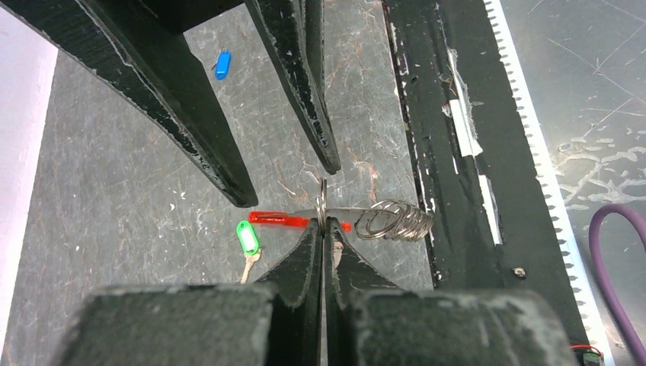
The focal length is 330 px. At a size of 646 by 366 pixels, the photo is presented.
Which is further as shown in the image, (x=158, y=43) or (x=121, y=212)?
(x=121, y=212)

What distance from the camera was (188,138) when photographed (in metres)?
0.100

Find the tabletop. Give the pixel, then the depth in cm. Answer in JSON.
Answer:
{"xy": [115, 229], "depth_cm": 51.6}

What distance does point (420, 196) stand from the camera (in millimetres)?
363

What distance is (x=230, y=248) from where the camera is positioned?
43.1 cm

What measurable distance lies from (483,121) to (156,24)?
0.336 metres

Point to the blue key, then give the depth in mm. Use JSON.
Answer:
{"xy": [222, 64], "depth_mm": 518}

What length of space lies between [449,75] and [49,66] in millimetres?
828

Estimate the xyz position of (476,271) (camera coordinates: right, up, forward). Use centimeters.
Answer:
(14.6, -8.6, 32.2)

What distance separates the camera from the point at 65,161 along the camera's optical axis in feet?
1.995

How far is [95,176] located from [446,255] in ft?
1.900

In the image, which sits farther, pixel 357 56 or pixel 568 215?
pixel 357 56

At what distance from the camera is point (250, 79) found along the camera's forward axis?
1.620 feet

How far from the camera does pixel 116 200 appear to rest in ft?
1.751

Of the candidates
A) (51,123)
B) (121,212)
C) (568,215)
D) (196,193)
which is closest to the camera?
(568,215)

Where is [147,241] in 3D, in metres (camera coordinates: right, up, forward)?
(-0.269, -0.085, 0.487)

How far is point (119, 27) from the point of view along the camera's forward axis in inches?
3.25

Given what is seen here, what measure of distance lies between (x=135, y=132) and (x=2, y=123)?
30.8 cm

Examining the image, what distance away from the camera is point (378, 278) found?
0.083 m

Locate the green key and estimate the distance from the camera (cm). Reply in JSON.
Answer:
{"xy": [246, 237], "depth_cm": 42.4}

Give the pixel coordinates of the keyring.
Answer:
(323, 200)
